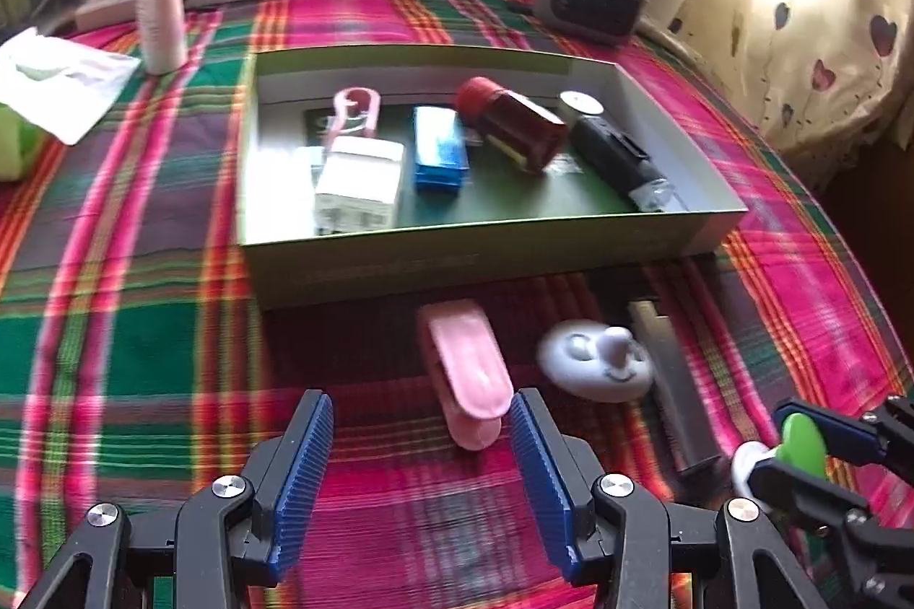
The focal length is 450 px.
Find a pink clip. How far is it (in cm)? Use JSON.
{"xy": [466, 371], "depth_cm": 13.4}
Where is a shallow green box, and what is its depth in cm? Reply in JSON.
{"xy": [478, 244], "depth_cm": 15.3}
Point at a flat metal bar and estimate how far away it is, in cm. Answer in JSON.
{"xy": [671, 393], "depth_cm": 14.6}
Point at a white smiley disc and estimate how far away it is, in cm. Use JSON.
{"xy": [597, 364], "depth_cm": 13.7}
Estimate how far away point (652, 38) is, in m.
0.458
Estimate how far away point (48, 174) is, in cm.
18.4
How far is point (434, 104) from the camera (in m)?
0.248
